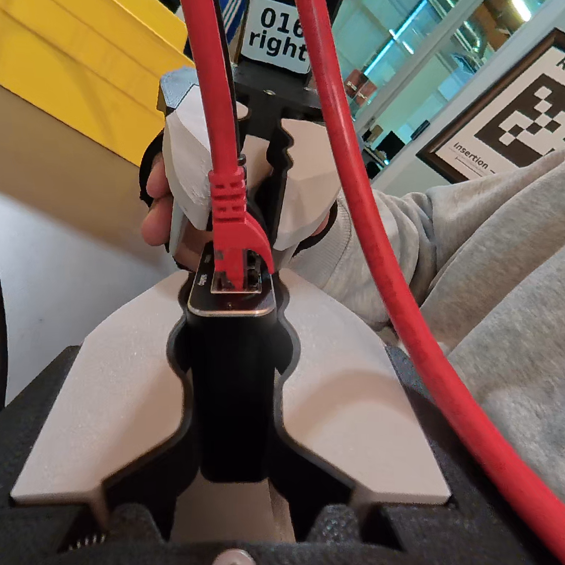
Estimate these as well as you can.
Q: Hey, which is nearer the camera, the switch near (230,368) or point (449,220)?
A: switch near (230,368)
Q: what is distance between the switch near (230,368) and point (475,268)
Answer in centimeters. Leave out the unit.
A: 31.5
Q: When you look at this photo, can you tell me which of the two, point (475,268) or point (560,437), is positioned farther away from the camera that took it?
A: point (475,268)
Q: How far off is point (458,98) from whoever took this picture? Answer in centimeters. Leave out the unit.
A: 291.7
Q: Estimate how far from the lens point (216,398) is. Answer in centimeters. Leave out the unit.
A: 10.1
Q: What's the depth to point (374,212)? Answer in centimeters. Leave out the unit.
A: 8.7
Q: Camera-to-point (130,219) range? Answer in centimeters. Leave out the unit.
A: 29.1
